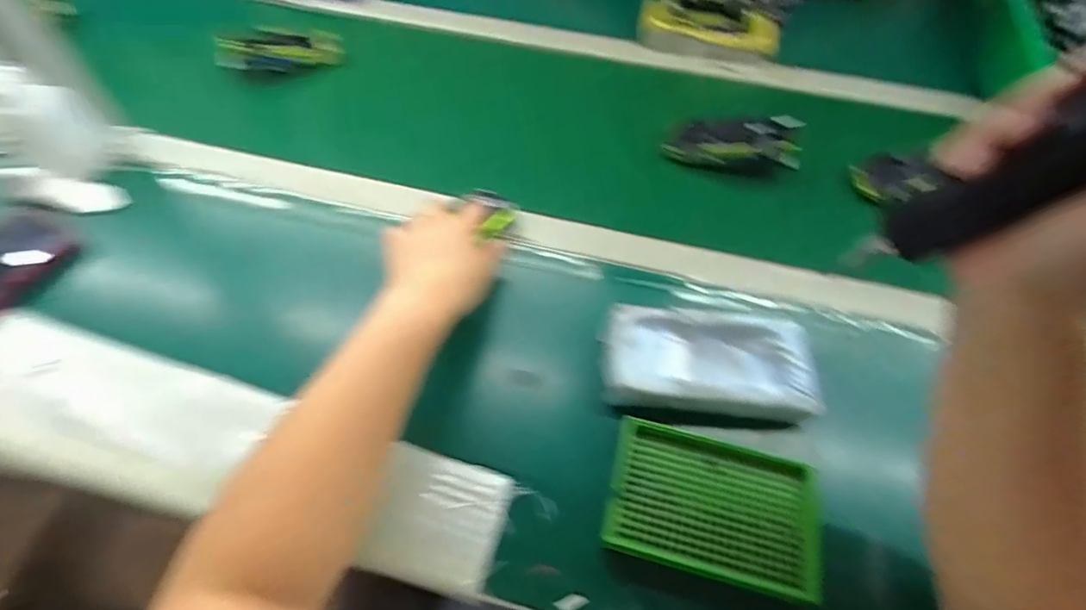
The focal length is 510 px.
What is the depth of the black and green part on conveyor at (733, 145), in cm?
56.3
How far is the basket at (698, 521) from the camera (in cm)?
37.0
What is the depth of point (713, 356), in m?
0.41
